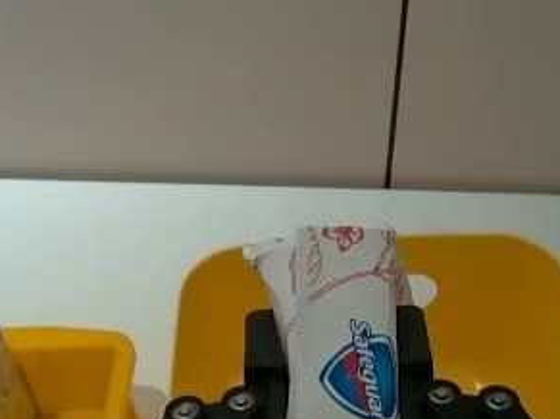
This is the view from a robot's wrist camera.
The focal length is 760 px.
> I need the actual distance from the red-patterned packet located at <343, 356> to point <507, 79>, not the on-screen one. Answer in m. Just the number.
0.390
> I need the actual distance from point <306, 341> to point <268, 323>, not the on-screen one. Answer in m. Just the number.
0.014
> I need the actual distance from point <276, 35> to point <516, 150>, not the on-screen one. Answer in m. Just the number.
0.197
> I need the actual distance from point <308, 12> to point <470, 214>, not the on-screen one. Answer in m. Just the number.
0.210
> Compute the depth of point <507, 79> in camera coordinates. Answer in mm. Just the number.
503
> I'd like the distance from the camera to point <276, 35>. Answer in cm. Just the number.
49.3
